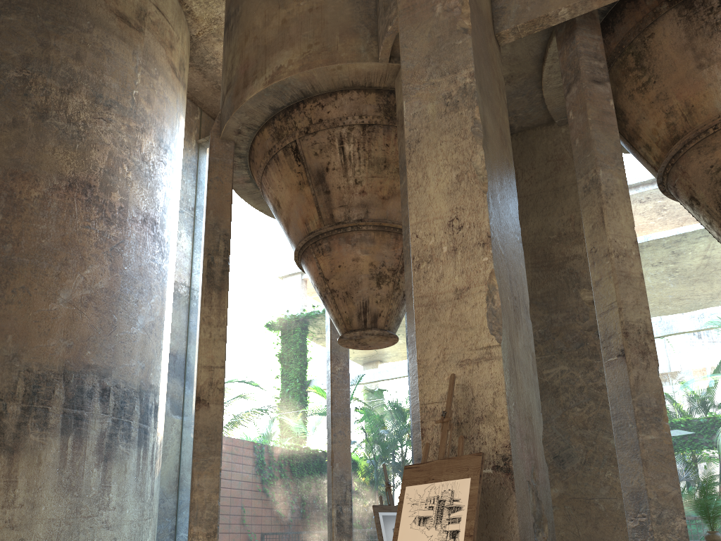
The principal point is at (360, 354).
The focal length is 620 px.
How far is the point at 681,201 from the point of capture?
22.6 feet

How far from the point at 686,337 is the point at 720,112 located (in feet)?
166

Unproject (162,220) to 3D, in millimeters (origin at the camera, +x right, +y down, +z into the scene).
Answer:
(-3527, -2385, 11011)

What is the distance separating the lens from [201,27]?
13.1 m

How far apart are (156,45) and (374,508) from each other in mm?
9306

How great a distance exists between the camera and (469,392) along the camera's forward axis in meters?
4.24

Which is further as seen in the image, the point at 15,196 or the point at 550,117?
the point at 15,196

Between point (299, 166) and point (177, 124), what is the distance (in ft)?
17.6

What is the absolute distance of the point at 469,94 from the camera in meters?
4.84

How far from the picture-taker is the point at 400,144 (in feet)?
23.1

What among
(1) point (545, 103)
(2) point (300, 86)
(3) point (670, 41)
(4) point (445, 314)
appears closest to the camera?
(4) point (445, 314)

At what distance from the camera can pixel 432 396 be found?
436 cm

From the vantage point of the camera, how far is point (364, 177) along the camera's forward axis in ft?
25.2

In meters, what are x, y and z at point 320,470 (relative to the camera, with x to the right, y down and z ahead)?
(-2.55, 7.49, 39.72)

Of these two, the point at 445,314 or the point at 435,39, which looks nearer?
the point at 445,314

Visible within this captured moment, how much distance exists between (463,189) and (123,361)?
6731 millimetres

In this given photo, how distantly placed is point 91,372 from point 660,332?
129 feet

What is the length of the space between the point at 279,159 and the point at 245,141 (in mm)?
719

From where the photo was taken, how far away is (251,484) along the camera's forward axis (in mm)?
36310

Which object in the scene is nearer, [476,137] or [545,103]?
[476,137]

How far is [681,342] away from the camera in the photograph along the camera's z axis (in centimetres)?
5090

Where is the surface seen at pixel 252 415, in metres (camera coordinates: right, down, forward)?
(-6.85, 3.91, 39.24)

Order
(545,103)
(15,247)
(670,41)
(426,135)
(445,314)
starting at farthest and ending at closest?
1. (15,247)
2. (545,103)
3. (670,41)
4. (426,135)
5. (445,314)
